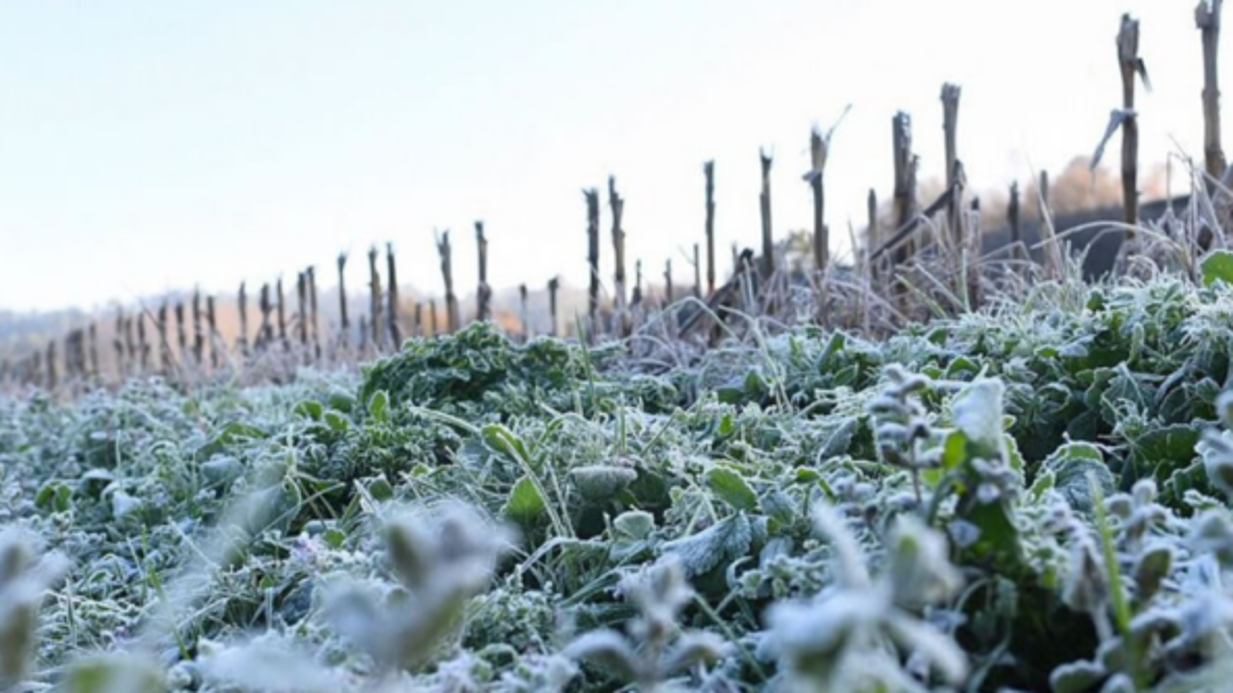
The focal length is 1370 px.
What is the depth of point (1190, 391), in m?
1.284
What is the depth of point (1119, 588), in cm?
76.7
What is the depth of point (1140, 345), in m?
1.365
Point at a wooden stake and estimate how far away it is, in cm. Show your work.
Position in the image: (1130, 121)
Endpoints: (1128, 15), (1132, 239)
Size in pixels = sqrt((1132 - 1128)^2 + (239 - 15)^2) = 224 px
Real size: about 35.0 cm
Distance from the camera = focal length * real size / size in pixels = 1370 * 35.0 / 224 = 214.1 cm
